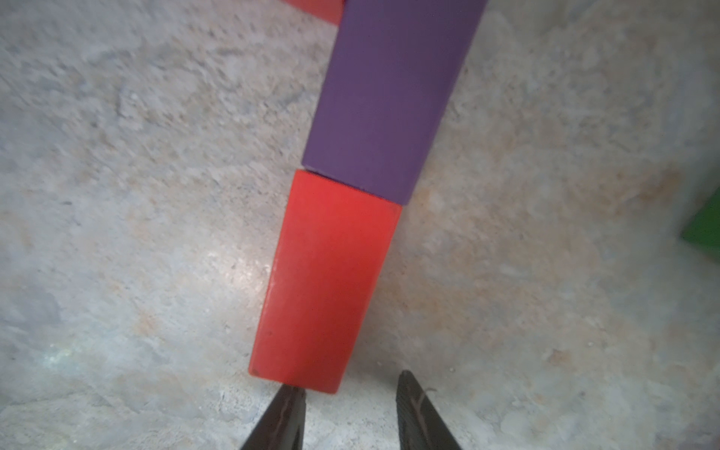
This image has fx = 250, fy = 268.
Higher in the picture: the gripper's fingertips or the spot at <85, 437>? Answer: the gripper's fingertips
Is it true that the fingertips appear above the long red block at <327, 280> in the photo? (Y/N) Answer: N
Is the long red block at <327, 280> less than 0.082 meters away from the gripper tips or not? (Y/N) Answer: Y
